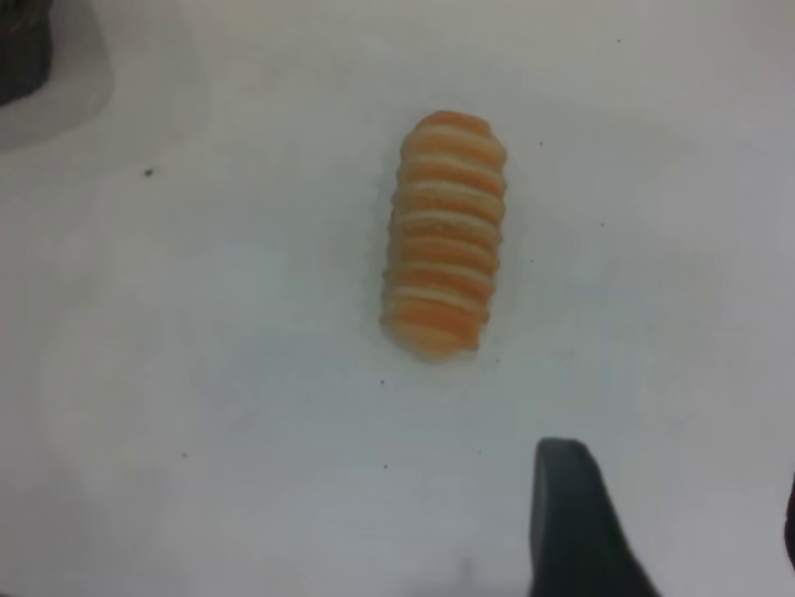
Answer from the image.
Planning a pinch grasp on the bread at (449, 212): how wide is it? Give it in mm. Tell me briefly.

The width of the bread at (449, 212) is 62mm.

